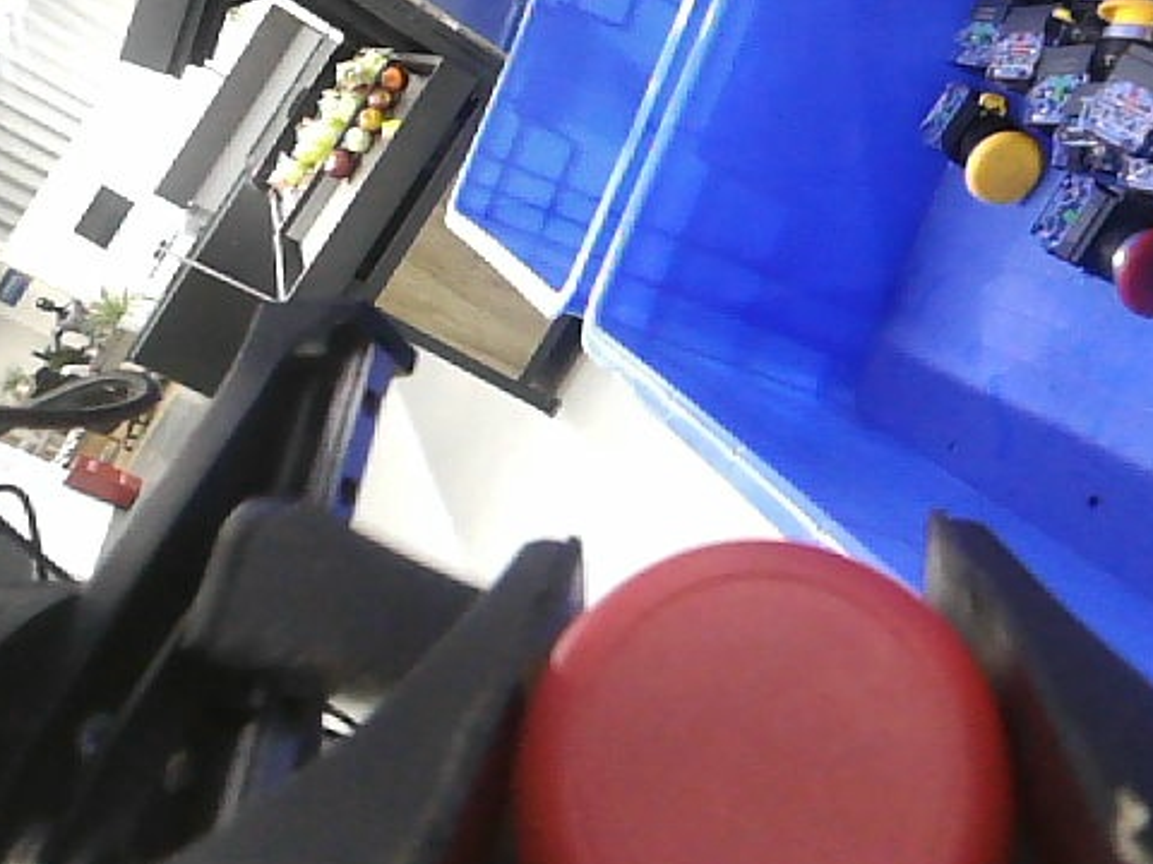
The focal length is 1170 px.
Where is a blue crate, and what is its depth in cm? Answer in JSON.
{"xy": [861, 337], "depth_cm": 65.3}
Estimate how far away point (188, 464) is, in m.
0.18
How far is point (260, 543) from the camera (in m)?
0.16
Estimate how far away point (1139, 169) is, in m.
0.48
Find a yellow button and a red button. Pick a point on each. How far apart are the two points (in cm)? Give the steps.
Yellow button: at (1005, 169), depth ≈ 57.0 cm
Red button: at (765, 726), depth ≈ 8.9 cm
Offset across the image ≈ 15.5 cm
Depth offset = 57.0 − 8.9 = 48.1 cm
Straight-line distance = √(offset across the image² + depth offset²) = √(15.5² + 48.1²) = 50.5 cm
